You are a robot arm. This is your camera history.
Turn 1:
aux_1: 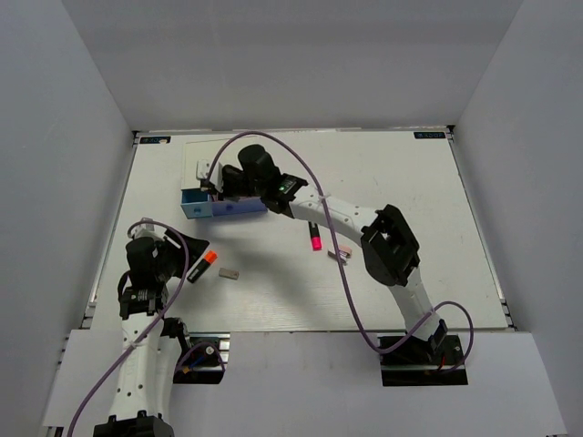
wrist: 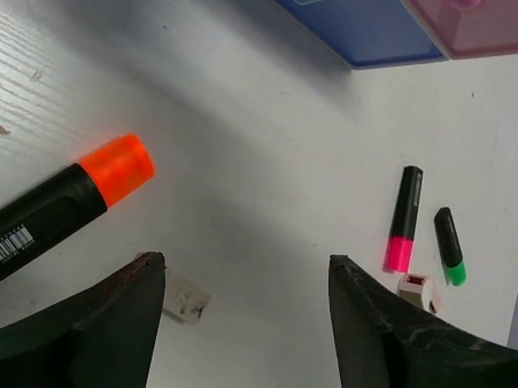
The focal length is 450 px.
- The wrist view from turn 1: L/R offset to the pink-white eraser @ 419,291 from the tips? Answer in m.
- 0.164m right.
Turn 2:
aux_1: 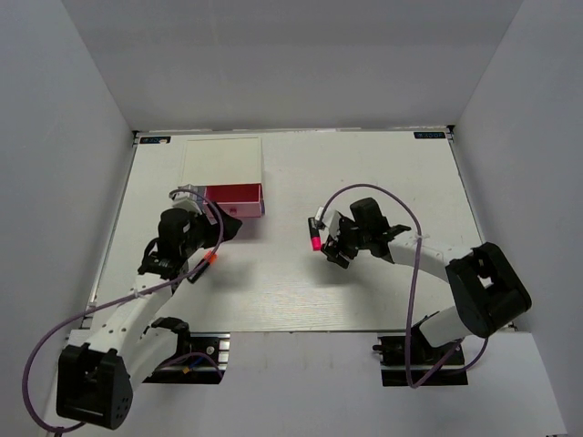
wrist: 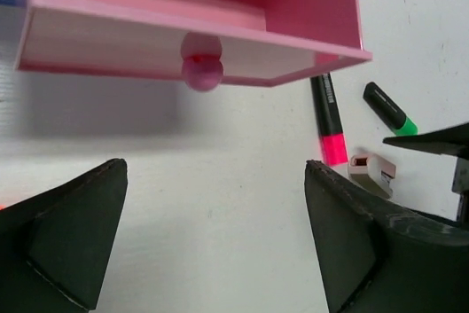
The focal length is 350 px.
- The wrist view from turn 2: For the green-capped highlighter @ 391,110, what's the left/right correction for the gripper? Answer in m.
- 0.215m right.
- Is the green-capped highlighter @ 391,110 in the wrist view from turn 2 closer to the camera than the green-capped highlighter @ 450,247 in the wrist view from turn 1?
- Yep.
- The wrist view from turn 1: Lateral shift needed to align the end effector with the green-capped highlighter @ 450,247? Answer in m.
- 0.226m right.
